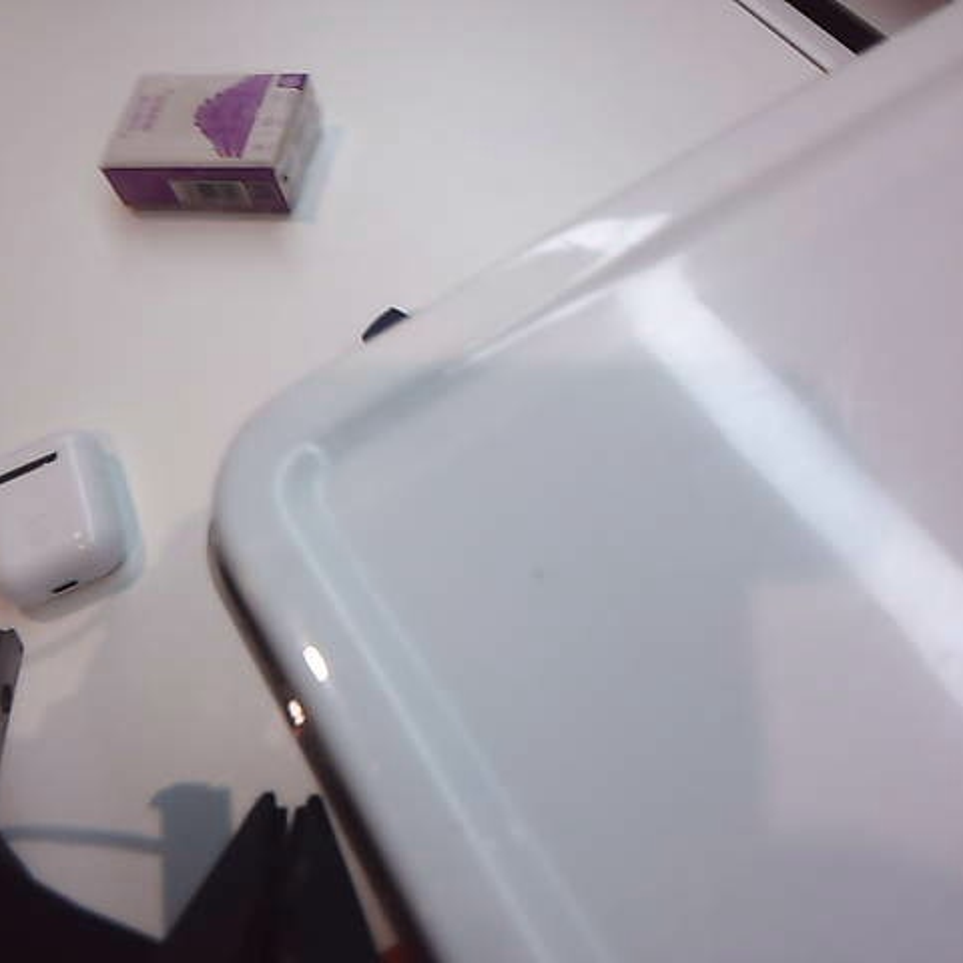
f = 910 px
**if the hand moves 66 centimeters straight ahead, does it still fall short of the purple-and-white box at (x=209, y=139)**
no

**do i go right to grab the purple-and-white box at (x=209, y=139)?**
no

